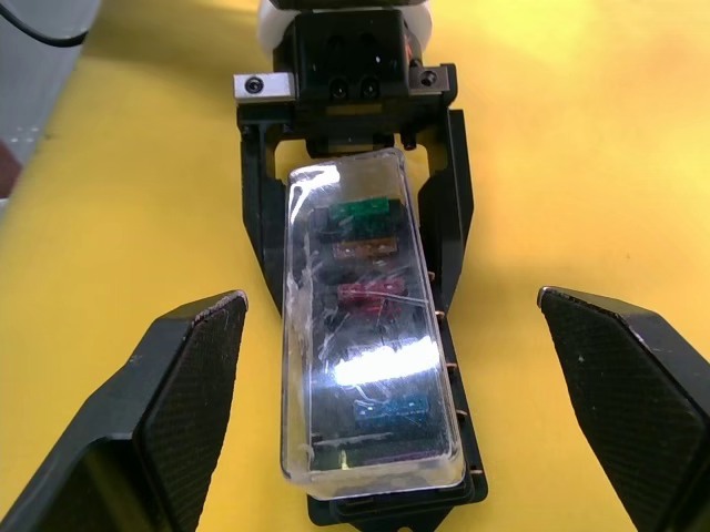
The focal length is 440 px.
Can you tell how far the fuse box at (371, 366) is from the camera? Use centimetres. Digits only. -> 11.1
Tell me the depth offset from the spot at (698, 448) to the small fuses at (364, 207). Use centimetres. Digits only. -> 7.9
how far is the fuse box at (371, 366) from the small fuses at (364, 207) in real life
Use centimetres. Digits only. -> 5.0
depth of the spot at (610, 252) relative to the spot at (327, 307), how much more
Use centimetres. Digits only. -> 5.5
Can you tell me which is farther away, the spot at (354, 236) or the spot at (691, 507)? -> spot at (354, 236)
